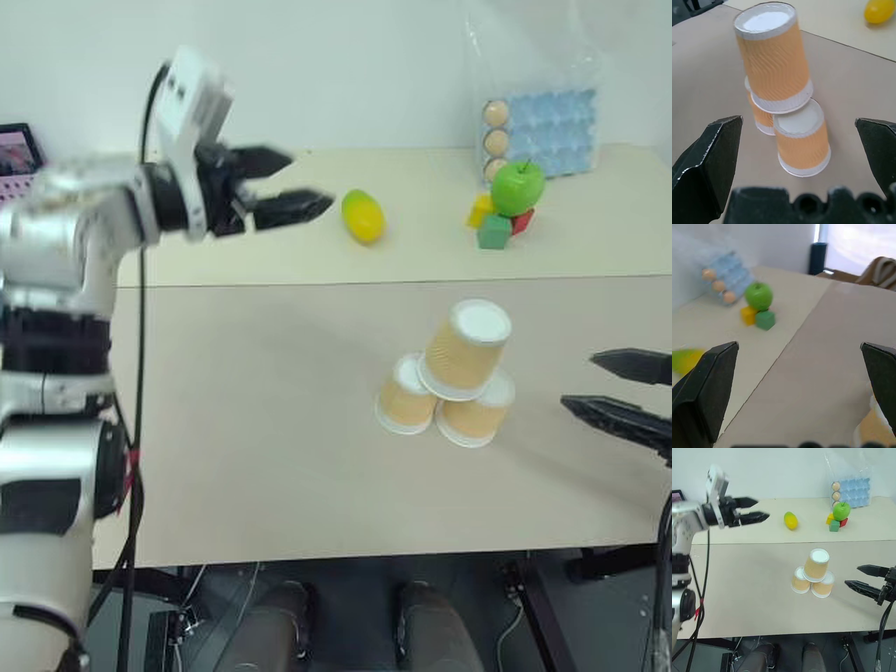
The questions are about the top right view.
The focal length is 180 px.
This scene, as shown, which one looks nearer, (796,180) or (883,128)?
(883,128)

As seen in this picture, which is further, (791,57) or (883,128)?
(791,57)

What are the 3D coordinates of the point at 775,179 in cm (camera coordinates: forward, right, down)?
(24.3, -1.1, 9.0)

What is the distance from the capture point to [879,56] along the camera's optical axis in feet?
1.28

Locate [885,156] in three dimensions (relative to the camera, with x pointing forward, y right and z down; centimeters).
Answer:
(7.5, 4.2, 1.9)

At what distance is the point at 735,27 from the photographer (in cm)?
14.5

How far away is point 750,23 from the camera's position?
145 millimetres

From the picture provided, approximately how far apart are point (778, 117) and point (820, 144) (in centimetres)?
5.7

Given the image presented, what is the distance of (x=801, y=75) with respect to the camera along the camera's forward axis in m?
0.17

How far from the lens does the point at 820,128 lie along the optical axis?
7.41 inches

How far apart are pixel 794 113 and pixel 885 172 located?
12.9cm

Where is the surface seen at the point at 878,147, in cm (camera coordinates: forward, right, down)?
(8.1, 4.2, 1.6)

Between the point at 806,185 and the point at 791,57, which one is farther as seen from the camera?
the point at 806,185

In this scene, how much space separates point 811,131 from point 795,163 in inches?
2.22

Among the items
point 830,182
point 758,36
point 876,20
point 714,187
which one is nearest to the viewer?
point 714,187

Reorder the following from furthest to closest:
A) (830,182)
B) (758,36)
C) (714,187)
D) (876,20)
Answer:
(876,20)
(830,182)
(758,36)
(714,187)

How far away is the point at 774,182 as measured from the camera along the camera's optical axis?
241 mm

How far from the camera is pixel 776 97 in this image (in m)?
0.17

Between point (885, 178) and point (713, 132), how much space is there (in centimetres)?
7.1

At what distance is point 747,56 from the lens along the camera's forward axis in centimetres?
15.2

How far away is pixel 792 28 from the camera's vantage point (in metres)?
0.14

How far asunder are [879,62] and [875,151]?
356 millimetres

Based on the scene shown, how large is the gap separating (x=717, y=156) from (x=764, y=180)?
193mm
